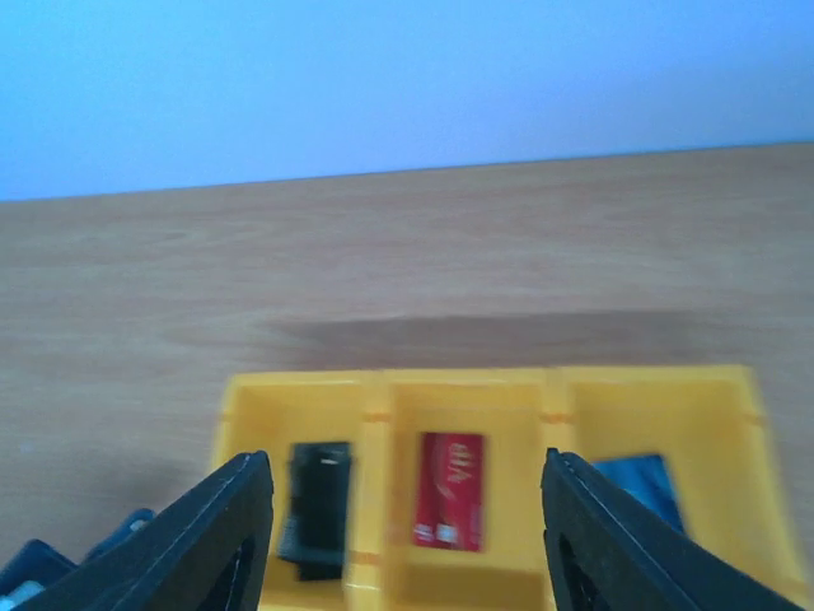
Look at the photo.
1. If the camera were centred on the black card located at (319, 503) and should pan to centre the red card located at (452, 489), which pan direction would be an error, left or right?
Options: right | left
left
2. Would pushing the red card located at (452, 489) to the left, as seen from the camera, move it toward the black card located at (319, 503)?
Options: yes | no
yes
